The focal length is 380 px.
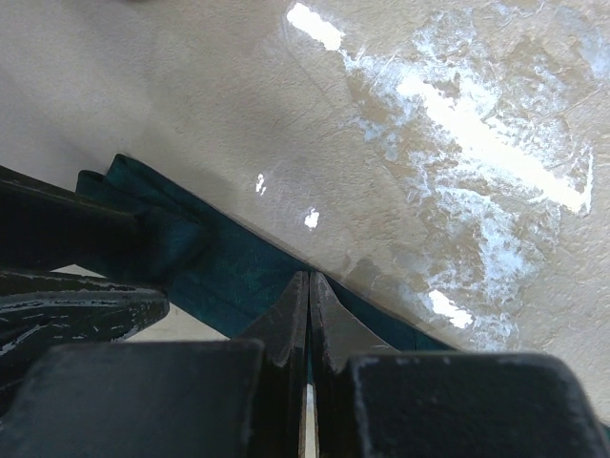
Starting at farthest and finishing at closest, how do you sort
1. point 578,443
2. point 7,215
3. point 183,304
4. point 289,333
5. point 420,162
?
1. point 183,304
2. point 420,162
3. point 7,215
4. point 289,333
5. point 578,443

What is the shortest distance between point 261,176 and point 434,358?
0.125 meters

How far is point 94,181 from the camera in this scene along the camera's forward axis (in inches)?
6.16

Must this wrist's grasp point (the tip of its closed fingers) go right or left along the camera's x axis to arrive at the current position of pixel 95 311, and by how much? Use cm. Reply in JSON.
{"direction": "left", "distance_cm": 5.8}

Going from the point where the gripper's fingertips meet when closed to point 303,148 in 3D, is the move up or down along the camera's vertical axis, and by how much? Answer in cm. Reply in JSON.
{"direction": "up", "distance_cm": 5.1}

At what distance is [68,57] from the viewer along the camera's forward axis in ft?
0.493

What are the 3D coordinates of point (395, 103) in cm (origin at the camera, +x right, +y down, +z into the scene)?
(2.9, -4.7, 13.4)

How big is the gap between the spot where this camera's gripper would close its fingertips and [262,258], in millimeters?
23

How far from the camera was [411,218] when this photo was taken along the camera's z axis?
14.3 cm

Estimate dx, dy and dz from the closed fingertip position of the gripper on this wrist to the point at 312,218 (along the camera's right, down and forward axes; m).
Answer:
(0.001, -0.024, 0.001)

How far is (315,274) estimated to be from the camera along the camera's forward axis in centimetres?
14.0

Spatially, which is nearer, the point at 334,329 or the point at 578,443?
the point at 578,443

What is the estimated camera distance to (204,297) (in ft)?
0.544

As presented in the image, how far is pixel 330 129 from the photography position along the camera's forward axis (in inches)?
5.51

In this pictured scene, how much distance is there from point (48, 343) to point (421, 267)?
12.5cm

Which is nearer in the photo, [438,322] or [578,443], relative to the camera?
[578,443]

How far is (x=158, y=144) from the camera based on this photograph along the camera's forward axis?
153 mm

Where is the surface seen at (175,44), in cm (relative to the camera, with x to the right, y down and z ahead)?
(-5.2, -7.2, 14.1)

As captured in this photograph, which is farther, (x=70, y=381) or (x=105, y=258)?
(x=105, y=258)

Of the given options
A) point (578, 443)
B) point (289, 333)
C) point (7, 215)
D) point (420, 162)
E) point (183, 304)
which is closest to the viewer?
point (578, 443)

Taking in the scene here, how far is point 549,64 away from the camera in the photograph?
0.400 ft

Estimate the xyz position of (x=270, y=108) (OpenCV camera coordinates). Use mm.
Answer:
(-16, -48, 142)

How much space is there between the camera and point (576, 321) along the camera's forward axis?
143 mm

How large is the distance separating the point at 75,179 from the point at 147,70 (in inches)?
2.36

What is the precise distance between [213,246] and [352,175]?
0.065 m

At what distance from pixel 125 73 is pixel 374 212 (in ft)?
0.371

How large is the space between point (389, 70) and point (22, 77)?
0.497ft
